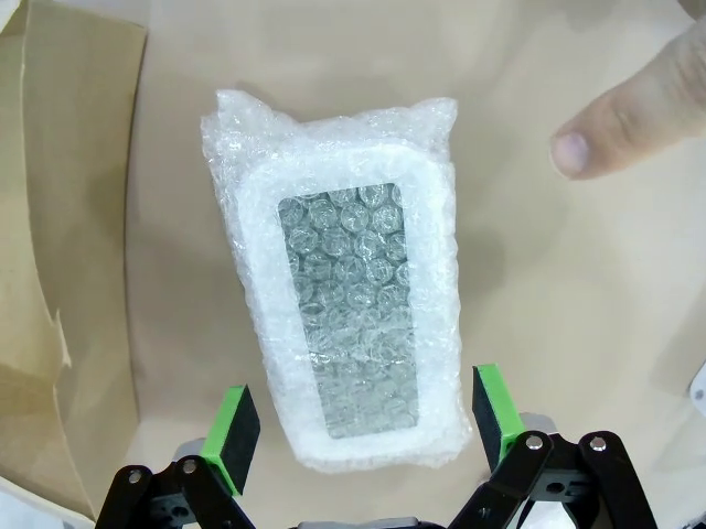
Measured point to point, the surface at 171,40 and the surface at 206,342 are 15.9 cm apart.
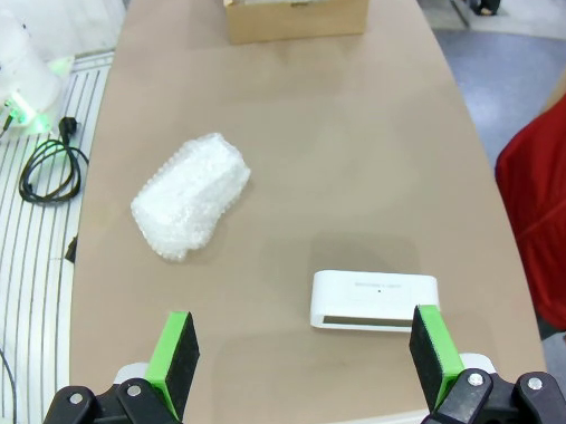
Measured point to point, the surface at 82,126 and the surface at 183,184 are 47.0 cm apart.
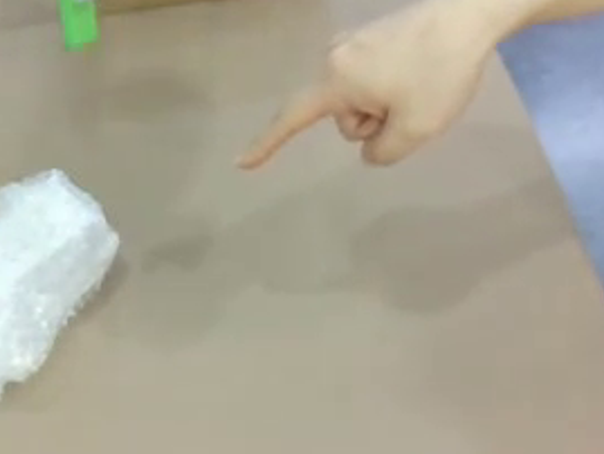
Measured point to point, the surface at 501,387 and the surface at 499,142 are 22.0 cm apart.
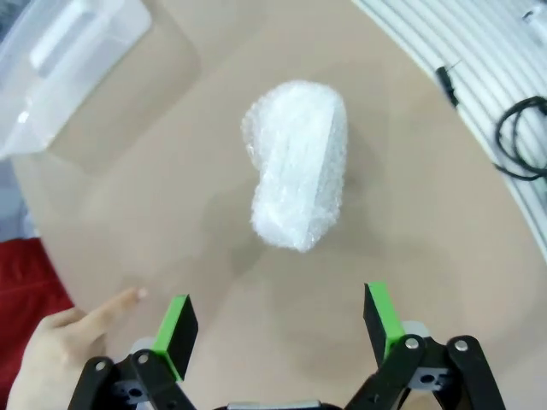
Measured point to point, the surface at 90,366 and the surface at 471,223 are 35.5 cm apart.
